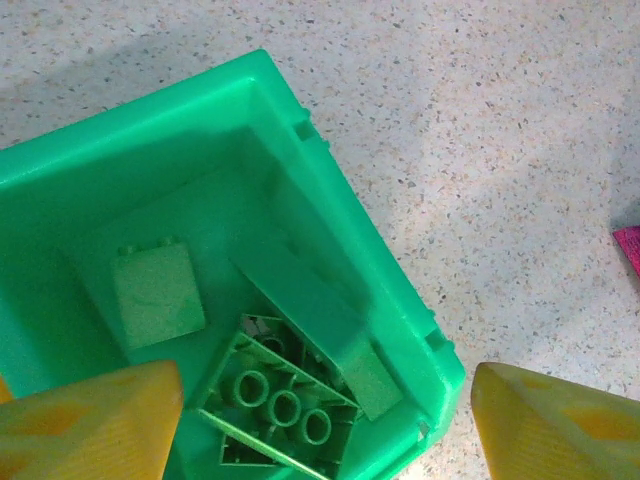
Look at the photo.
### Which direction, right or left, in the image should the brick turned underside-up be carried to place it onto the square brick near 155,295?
Left

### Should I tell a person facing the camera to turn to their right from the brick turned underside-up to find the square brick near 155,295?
Yes

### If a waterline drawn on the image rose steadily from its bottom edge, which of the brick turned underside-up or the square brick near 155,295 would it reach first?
The brick turned underside-up

